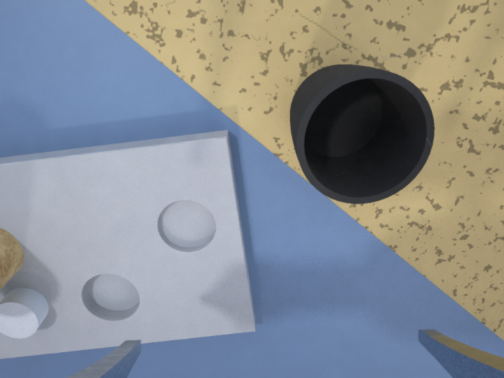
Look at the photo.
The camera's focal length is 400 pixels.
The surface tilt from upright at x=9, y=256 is 0°.
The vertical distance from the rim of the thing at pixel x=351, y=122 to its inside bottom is 4 cm.
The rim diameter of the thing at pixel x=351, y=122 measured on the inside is 4 cm.
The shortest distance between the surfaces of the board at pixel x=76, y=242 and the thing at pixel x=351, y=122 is 3 cm.
